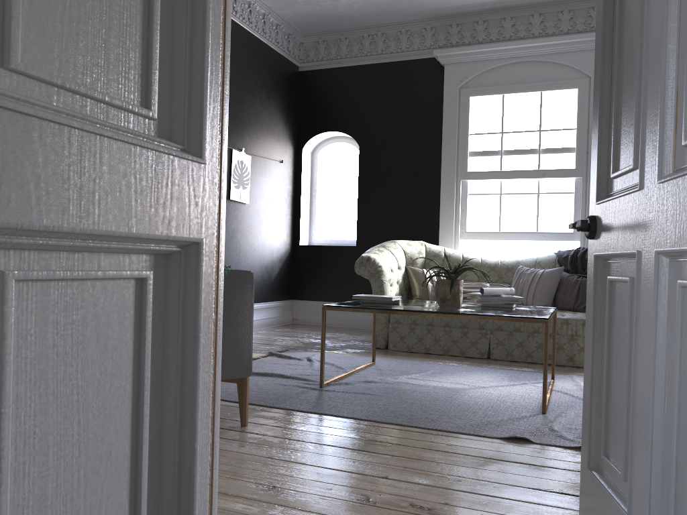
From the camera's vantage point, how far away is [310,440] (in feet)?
9.30

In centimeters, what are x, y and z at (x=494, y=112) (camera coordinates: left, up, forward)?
(-180, 187, 708)

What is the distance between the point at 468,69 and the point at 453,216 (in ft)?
5.80

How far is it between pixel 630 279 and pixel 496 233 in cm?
560

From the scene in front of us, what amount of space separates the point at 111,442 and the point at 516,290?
5504 millimetres

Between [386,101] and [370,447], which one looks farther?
[386,101]

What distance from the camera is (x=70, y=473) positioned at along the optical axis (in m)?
0.99

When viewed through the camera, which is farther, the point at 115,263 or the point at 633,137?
the point at 633,137

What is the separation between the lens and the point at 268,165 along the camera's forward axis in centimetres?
746

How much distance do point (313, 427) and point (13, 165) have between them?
8.02 feet

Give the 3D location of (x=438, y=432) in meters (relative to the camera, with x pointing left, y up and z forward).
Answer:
(-0.48, -0.83, 3.03)

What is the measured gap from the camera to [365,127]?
306 inches

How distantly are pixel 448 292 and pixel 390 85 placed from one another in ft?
14.5

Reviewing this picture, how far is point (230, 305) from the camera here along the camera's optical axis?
2938mm

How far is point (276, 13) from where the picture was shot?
7.30 metres

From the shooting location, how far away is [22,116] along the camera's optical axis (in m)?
0.84

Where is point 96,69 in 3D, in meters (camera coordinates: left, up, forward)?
(0.42, 0.34, 1.02)

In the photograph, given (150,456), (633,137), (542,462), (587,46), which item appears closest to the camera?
(150,456)

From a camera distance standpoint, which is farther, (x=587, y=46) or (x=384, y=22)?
(x=384, y=22)

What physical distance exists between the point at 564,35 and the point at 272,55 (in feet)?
11.5

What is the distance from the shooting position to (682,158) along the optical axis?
1339 millimetres

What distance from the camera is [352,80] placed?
7853mm

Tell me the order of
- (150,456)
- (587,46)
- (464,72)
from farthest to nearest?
(464,72) > (587,46) > (150,456)
